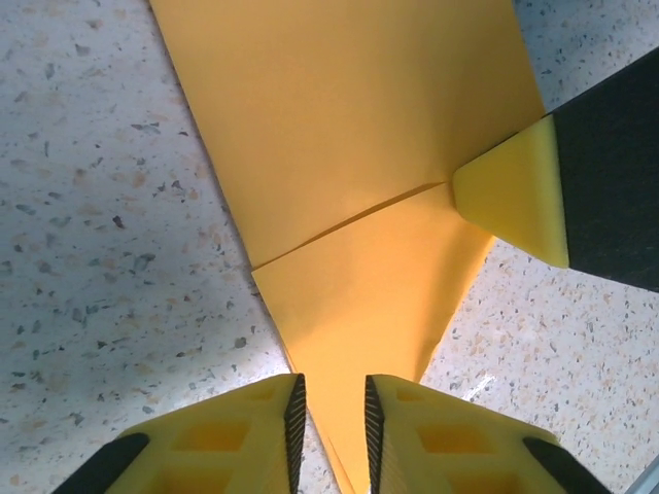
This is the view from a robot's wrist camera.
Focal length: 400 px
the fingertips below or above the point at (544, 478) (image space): Above.
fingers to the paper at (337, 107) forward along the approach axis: 7 centimetres.
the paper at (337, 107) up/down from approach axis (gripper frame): 5 centimetres up.
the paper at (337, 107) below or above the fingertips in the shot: Above.
